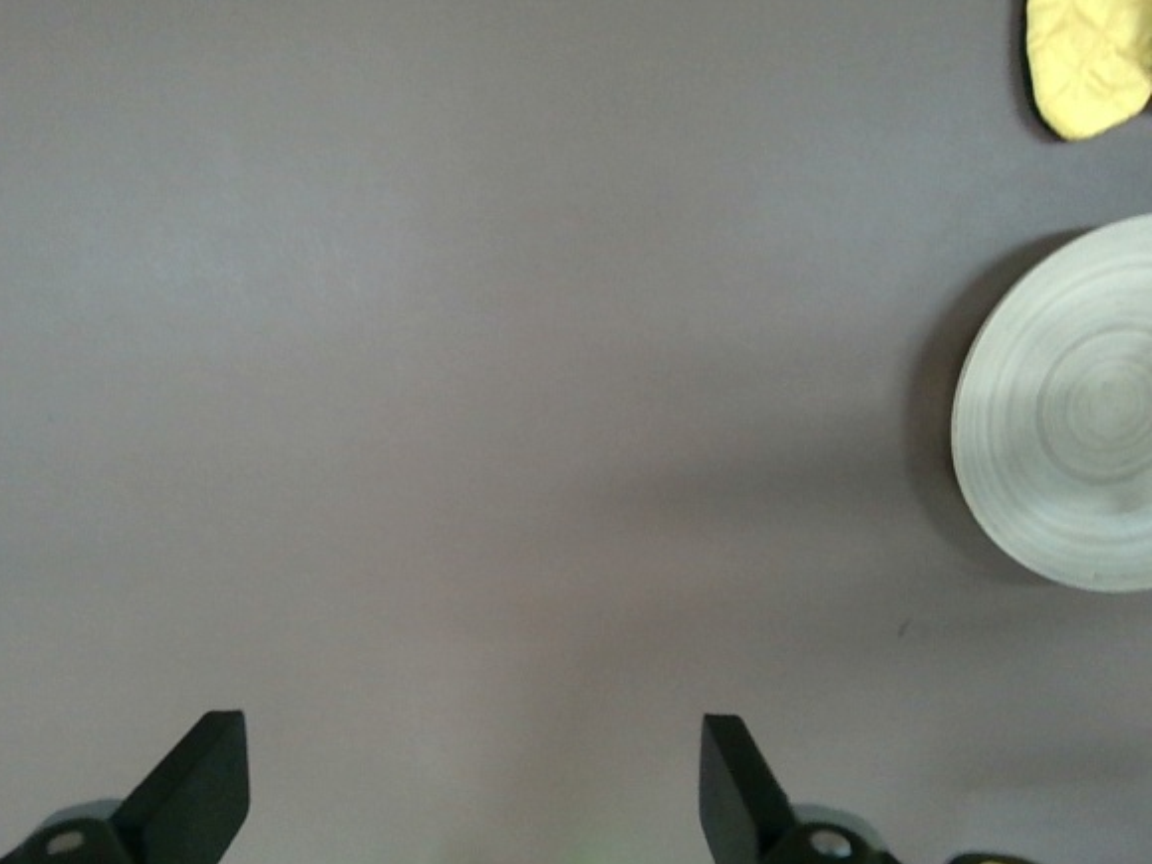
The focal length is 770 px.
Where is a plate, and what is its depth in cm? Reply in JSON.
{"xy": [1075, 433], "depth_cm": 64.2}
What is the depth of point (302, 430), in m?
0.636
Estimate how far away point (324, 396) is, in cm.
63.0
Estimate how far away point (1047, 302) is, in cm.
60.6
